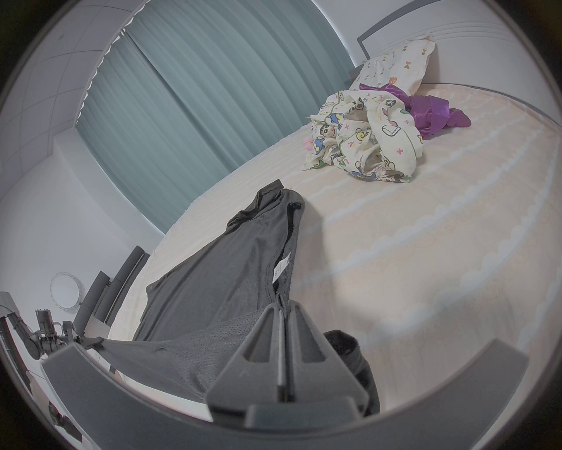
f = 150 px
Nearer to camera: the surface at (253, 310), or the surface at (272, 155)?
Pretty sure it's the surface at (253, 310).
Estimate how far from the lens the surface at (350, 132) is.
234 millimeters from the camera.
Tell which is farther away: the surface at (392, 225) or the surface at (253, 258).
That's the surface at (253, 258).
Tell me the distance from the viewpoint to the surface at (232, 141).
Roughly 1394 millimeters.
